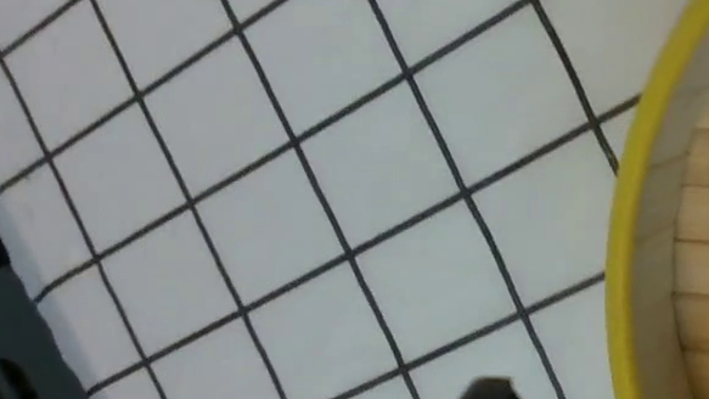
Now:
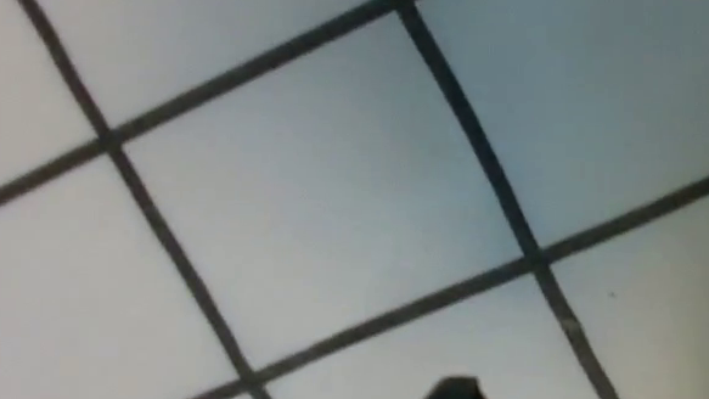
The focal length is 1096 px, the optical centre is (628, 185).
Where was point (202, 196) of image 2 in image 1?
[452, 94]
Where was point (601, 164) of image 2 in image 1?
[622, 70]
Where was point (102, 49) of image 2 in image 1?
[415, 28]
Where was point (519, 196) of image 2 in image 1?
[587, 87]
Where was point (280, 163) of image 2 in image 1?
[485, 77]
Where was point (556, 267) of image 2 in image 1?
[603, 121]
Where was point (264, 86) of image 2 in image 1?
[480, 41]
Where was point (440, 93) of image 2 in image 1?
[553, 40]
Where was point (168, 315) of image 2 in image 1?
[435, 153]
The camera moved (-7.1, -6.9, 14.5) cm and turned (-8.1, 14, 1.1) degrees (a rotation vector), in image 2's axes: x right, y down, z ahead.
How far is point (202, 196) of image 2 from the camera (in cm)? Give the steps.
In image 1: (452, 94)
Lens distortion: small
With the camera's turn undone = (452, 94) rotated by (8.1, -14, -1.1) degrees = (148, -72)
Disparity in y = -72 − 196 = -268 px
Pixels from centre = -72 − 185 = -257 px
Depth = (focal length × move down − pixels from centre × move ahead) ÷ disparity = (1096 × (-6.9) − (-257) × 14.5) ÷ (-268) = (-7562.4 − (-3726.5)) ÷ (-268) = -3835.9 ÷ (-268) = 14.3 cm
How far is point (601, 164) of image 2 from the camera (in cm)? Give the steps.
In image 1: (622, 70)
Lens distortion: small
With the camera's turn undone = (622, 70) rotated by (8.1, -14, -1.1) degrees = (340, -95)
Disparity in x = 340 − 601 = -261 px
Pixels from centre = 340 − 628 = -288 px
Depth = (focal length × move right − pixels from centre × move ahead) ÷ disparity = (1096 × (-7.1) − (-288) × 14.5) ÷ (-261) = (-7781.6 − (-4176)) ÷ (-261) = -3605.6 ÷ (-261) = 13.8 cm
